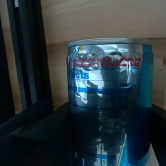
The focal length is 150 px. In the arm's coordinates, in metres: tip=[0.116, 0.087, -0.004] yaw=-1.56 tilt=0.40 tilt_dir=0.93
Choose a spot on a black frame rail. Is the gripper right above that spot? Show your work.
Black frame rail: at (23, 60)
Where the gripper would land: (111, 110)
Error right in the image ≈ -0.077 m
Error up in the image ≈ 0.038 m
Image right, in the arm's axes = (cos(yaw), sin(yaw)) = (cos(-1.56), sin(-1.56)) = (0.011, -1.000)
Image up, in the arm's axes = (-sin(yaw), cos(yaw)) = (1.000, 0.011)
Move = error right * image right + error up * image up = -0.077 * (0.011, -1.000) + 0.038 * (1.000, 0.011) = (0.037, 0.077) m
Goal = tip + move = (0.116, 0.087) + (0.037, 0.077) = (0.153, 0.164) m
Distance to move = sqrt(0.037^2 + 0.077^2) = 0.085 m
Lined up (within 0.02 m)? 0.085 >= 0.02, so no
